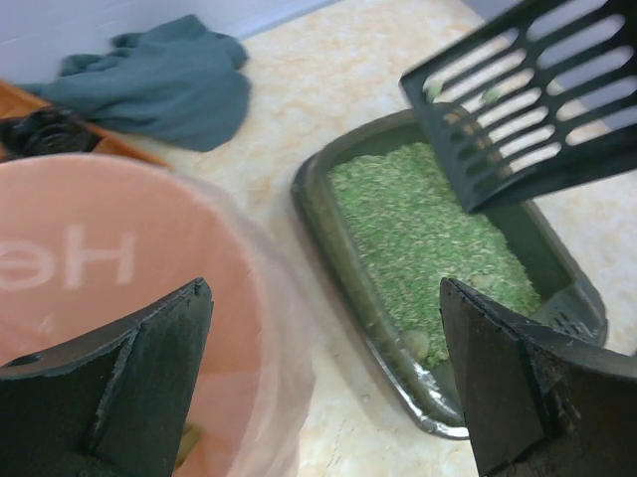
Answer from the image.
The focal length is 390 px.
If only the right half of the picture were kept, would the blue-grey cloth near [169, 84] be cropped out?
yes
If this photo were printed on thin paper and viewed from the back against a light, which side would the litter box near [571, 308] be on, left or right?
left
